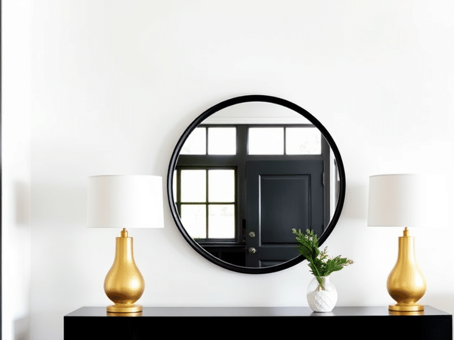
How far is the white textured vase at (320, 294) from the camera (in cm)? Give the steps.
Endpoints: (325, 276), (325, 313)
True size ≈ 18.8 cm
Size in the image = 313 - 276 = 37 px
Focal length ≈ 730 px
Depth = focal length · true size / size in the image = 730 · 18.8 / 37 = 370.9 cm
